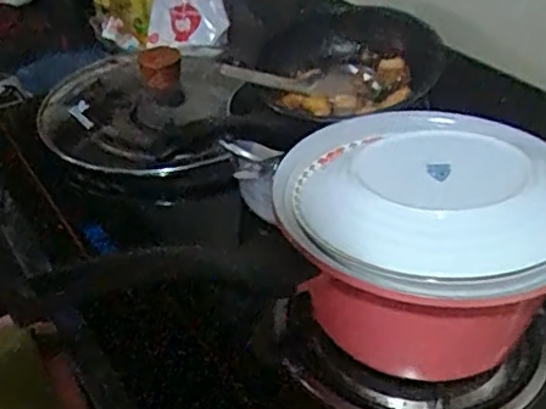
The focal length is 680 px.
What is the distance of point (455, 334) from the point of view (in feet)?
1.309

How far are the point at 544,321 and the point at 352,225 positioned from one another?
17.9 cm

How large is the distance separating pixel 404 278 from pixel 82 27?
1.253 metres

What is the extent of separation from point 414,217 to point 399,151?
9.2cm

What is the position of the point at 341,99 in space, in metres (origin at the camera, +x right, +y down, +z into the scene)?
(0.061, -0.094, 0.607)

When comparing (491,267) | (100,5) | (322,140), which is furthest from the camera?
(100,5)

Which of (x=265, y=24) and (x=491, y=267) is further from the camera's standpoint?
(x=265, y=24)

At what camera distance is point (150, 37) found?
45.05 inches

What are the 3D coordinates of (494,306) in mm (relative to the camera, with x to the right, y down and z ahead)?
(119, 55, 368)

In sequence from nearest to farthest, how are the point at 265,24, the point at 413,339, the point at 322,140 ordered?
the point at 413,339, the point at 322,140, the point at 265,24

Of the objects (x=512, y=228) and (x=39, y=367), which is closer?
(x=512, y=228)

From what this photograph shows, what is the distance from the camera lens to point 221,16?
1.086 metres

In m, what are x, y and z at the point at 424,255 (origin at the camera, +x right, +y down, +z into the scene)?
(0.082, 0.027, 0.369)

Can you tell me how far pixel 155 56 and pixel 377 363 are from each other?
1.488 feet

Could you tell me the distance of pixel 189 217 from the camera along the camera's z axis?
68.0 centimetres

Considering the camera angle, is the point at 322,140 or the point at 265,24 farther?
the point at 265,24

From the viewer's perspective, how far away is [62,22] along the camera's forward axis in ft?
4.951

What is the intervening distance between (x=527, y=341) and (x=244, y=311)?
0.239 meters

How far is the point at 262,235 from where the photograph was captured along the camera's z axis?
636mm

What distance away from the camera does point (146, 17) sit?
3.750ft

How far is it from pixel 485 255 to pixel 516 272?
0.057 feet

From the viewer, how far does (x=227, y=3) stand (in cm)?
110.8

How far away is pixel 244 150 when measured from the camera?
0.557m
